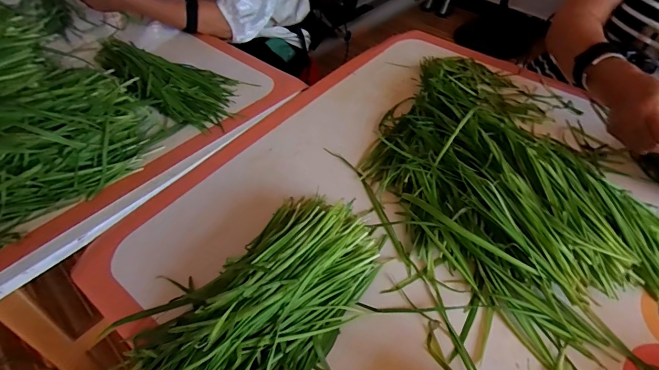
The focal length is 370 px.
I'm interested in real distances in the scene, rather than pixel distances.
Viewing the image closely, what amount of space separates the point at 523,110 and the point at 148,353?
2.200 ft

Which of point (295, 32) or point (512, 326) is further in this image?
point (295, 32)

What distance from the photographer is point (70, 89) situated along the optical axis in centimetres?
52.4

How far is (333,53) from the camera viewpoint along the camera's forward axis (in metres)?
1.819

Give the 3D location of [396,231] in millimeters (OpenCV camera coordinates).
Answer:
(88, 61, 475)

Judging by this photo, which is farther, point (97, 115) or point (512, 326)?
point (97, 115)

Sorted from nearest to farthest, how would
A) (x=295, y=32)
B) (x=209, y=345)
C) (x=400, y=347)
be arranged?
(x=209, y=345), (x=400, y=347), (x=295, y=32)

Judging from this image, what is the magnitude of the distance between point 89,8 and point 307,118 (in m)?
0.595

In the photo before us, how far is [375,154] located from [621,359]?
382 millimetres

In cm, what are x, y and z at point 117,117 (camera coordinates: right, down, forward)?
(-31.5, -10.1, 55.6)

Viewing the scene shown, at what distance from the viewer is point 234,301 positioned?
1.149 feet

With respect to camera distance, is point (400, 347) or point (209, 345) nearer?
point (209, 345)

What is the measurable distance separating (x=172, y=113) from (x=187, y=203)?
197mm

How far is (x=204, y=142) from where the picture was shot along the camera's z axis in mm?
606

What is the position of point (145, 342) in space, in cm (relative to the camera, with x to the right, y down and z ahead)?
(-19.7, 16.9, 39.4)

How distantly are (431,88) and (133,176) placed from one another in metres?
0.496

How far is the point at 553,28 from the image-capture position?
2.276 feet

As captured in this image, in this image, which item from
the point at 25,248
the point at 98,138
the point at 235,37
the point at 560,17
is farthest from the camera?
the point at 235,37

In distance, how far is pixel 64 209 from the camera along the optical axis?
51.5 cm

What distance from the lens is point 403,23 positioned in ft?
7.650

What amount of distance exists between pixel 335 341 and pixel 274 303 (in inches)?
3.38

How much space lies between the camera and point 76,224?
50.2 cm

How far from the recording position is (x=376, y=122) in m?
0.616
